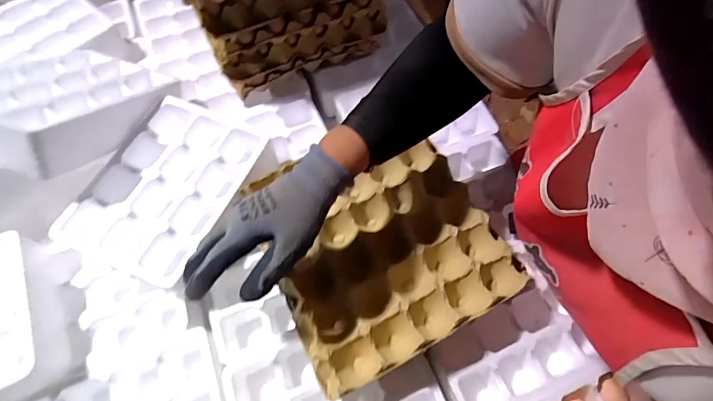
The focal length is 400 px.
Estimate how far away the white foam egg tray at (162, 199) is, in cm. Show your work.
Edge pixels: (209, 110), (107, 264)
Actual span ~ 25.7 cm
Span in the image = sqrt((209 - 107)**2 + (264 - 110)**2) = 185 px
Distance = focal length * actual span / span in the image = 400 * 25.7 / 185 = 55.6 cm
